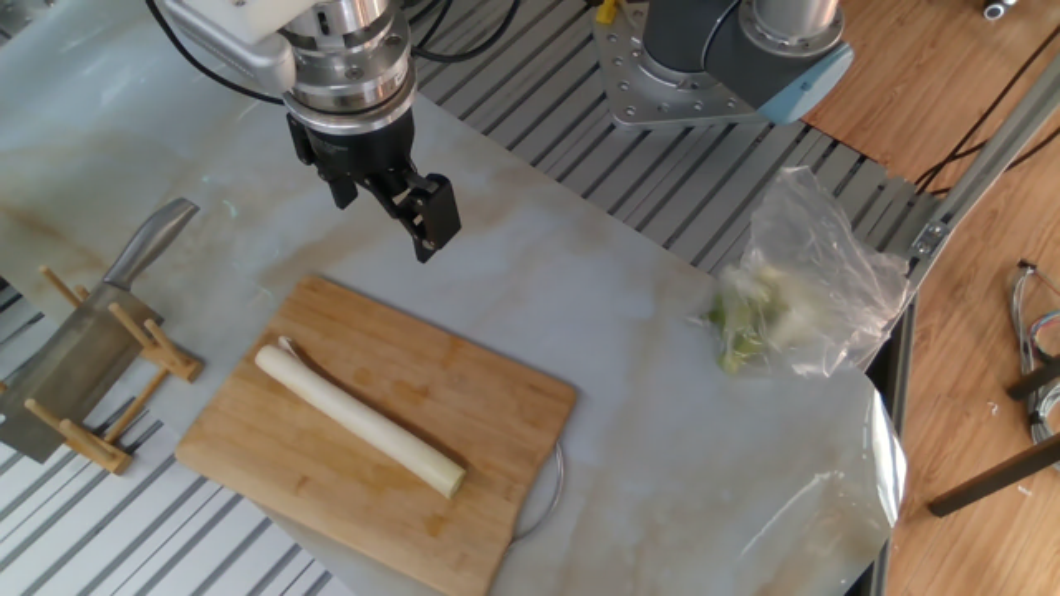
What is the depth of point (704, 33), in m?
0.910
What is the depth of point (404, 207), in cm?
57.7
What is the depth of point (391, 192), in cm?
56.8
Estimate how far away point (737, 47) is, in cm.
88.0
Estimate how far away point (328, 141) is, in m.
0.508
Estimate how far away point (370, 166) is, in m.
0.528
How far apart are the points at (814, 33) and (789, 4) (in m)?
0.050
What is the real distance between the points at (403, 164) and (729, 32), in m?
0.517
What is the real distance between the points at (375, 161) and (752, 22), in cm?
51.5
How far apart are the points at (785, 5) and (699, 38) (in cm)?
14.5
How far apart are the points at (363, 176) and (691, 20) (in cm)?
53.6
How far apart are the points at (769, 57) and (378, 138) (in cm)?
51.8
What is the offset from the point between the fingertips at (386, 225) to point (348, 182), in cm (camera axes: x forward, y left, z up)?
-0.3, 3.2, 3.6
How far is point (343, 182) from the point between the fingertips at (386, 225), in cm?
5.0
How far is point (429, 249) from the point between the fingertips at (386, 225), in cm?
6.2
